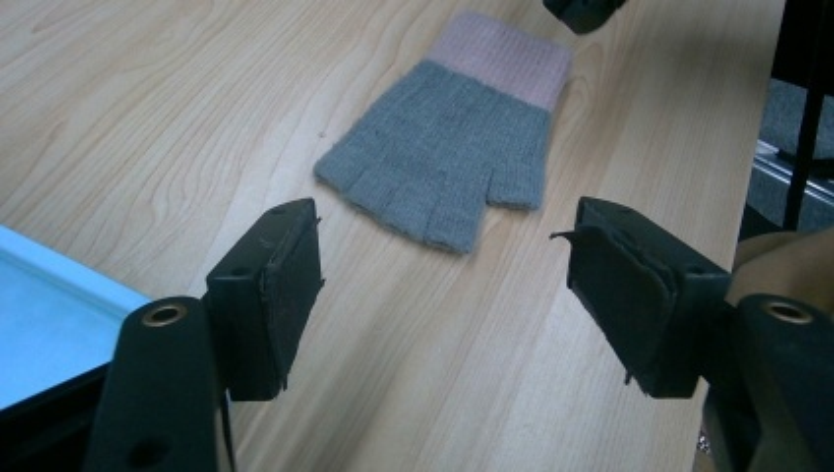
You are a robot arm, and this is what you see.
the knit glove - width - 10.9 cm
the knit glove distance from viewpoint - 23.5 cm
